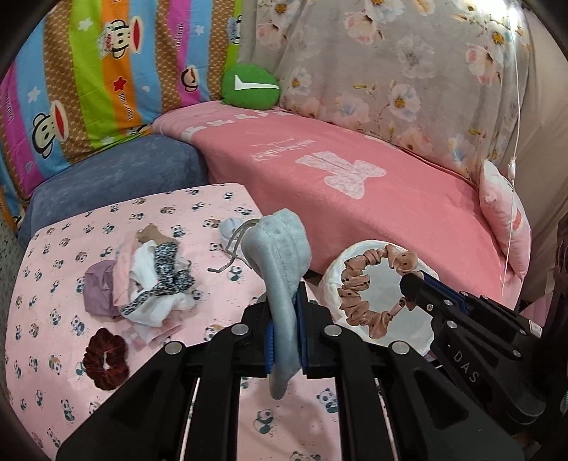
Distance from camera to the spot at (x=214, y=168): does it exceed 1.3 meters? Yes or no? no
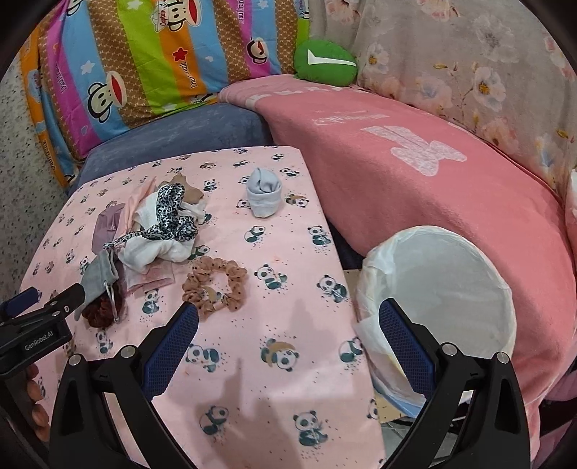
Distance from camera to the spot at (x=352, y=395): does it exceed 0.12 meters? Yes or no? yes
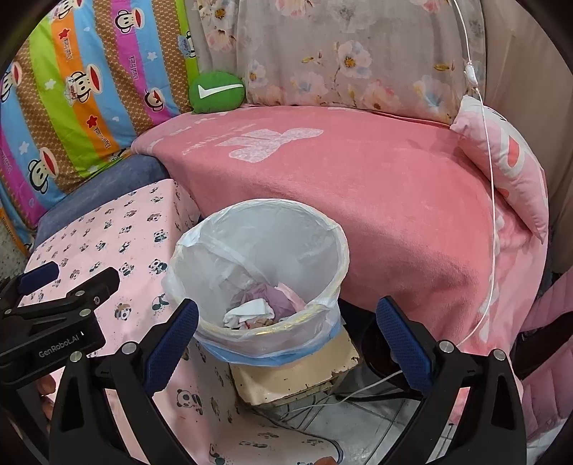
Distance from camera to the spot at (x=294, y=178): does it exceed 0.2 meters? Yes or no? yes
